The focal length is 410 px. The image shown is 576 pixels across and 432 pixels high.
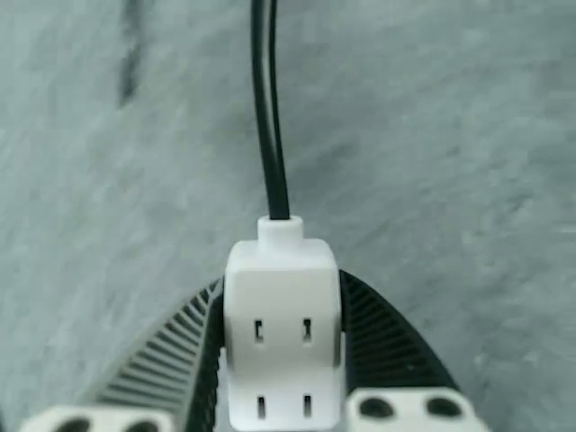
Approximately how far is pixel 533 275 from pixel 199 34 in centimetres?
20.6

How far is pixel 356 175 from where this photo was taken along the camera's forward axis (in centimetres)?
20.4

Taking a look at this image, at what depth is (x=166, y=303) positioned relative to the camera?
0.23m

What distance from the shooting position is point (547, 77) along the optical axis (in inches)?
7.30

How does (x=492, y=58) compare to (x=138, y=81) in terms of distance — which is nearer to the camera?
(x=492, y=58)

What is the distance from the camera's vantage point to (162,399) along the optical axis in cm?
7.9

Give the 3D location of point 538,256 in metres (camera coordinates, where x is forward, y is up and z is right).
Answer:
(0.190, -0.018, 0.118)

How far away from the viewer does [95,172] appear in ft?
0.77

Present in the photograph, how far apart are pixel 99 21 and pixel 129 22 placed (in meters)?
0.02

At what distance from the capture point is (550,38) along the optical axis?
184 mm

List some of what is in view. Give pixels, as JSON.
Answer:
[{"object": "springy black cord", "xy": [268, 107]}]

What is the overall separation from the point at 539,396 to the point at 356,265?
105 mm

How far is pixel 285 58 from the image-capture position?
0.21 m

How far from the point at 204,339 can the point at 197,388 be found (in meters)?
0.01

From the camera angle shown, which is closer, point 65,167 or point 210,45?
point 210,45

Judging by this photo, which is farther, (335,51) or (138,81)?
(138,81)

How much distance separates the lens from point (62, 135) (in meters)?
0.24

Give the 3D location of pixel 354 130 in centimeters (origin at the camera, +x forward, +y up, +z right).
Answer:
(20.3, 4.3, 3.4)
